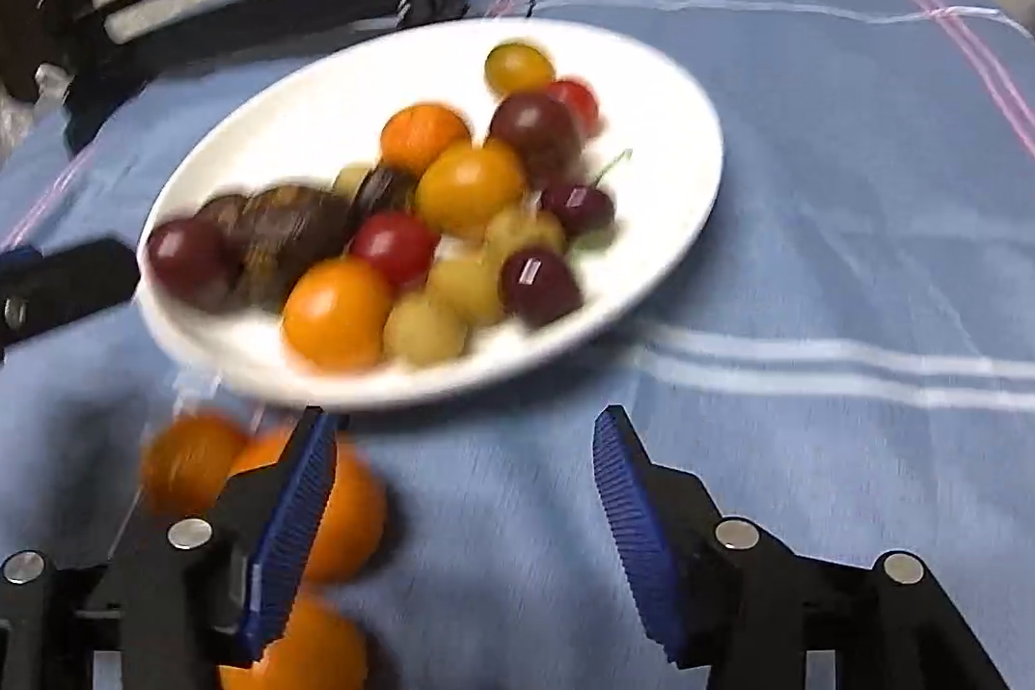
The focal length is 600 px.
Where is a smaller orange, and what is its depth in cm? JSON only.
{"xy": [337, 306], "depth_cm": 18.1}
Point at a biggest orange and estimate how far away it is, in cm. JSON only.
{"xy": [310, 676], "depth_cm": 10.8}
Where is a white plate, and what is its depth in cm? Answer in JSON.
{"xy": [320, 119], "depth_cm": 32.6}
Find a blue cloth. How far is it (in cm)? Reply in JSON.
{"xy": [894, 345], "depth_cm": 16.2}
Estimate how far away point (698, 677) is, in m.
0.112
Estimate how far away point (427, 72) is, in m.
0.329
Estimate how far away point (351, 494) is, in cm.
14.1
